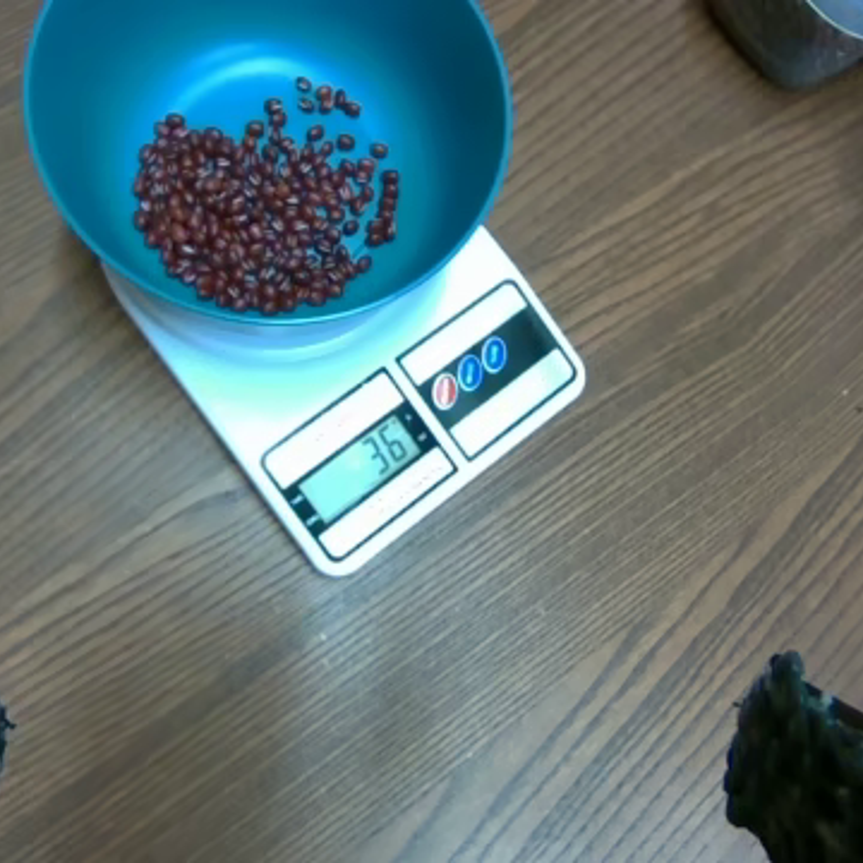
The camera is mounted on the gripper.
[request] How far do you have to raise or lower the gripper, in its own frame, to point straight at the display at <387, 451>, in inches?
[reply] Down: 3.2 inches.
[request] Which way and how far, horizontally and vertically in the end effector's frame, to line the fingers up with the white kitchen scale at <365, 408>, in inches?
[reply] Left: 0.3 inches, then down: 2.5 inches.
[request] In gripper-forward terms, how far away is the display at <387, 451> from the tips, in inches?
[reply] Approximately 8.8 inches.
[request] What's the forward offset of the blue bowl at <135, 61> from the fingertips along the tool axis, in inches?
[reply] Approximately 10.5 inches.
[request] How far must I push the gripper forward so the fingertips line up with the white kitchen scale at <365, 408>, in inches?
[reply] Approximately 9.1 inches.
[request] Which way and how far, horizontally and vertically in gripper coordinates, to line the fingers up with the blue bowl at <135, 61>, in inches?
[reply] Left: 3.8 inches, then up: 2.7 inches.
